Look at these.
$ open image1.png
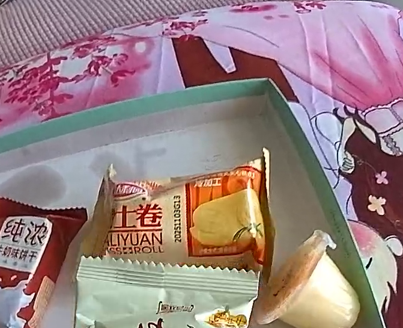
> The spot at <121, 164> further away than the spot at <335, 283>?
yes
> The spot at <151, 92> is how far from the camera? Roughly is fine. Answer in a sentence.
As far as I can tell, the spot at <151, 92> is 0.27 metres from the camera.
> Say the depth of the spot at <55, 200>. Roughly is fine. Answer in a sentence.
In this image, the depth of the spot at <55, 200> is roughly 0.22 metres.
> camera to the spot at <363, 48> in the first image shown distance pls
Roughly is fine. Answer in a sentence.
From the lens, the spot at <363, 48> in the first image shown is about 0.31 metres away.
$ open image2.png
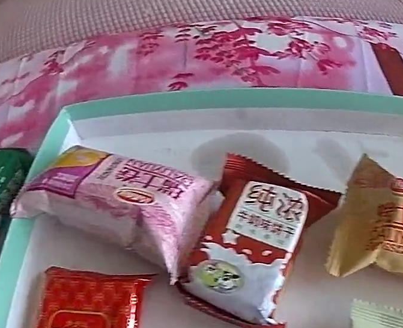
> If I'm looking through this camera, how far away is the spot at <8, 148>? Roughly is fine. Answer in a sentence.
From the lens, the spot at <8, 148> is about 0.23 metres away.
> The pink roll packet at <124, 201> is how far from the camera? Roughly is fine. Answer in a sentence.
The z-distance from the camera to the pink roll packet at <124, 201> is 0.16 metres.
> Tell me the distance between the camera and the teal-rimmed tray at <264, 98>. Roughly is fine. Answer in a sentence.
Seen from the camera, the teal-rimmed tray at <264, 98> lies at a depth of 0.22 metres.
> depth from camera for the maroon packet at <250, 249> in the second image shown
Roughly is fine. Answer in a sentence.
As far as I can tell, the maroon packet at <250, 249> in the second image shown is 0.15 metres from the camera.
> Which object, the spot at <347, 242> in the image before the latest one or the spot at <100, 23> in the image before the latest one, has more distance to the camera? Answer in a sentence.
Depth comparison of the spot at <347, 242> in the image before the latest one and the spot at <100, 23> in the image before the latest one: the farther is the spot at <100, 23> in the image before the latest one.
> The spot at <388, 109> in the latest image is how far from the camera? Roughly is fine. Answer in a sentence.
The depth at the spot at <388, 109> in the latest image is 0.21 metres.
